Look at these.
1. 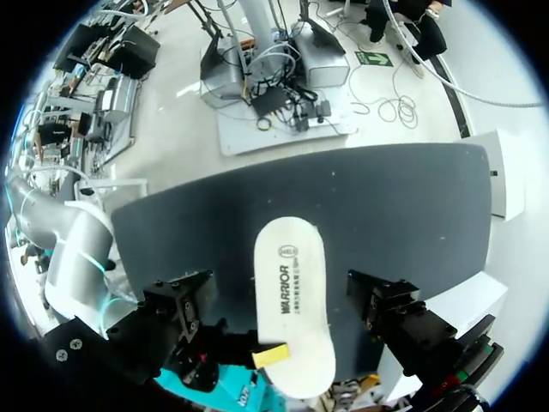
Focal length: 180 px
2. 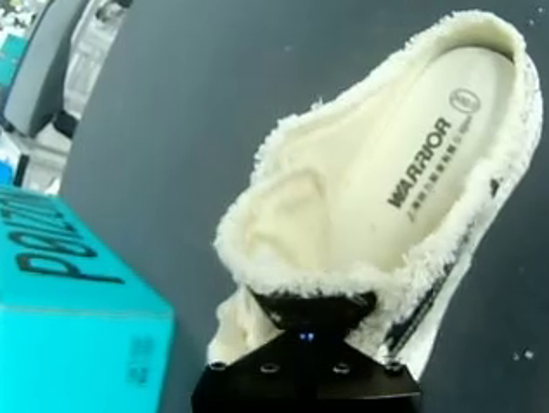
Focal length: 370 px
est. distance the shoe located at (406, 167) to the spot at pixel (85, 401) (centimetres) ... 28.3
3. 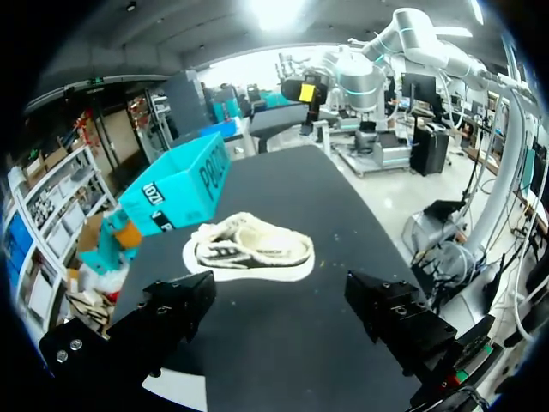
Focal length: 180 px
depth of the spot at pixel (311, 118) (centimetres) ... 38.8
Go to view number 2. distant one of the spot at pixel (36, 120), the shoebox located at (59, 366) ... spot at pixel (36, 120)
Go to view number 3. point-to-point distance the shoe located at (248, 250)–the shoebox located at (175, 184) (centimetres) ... 27.8
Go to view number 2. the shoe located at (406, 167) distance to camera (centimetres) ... 14.5
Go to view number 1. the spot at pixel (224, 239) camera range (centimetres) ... 35.1
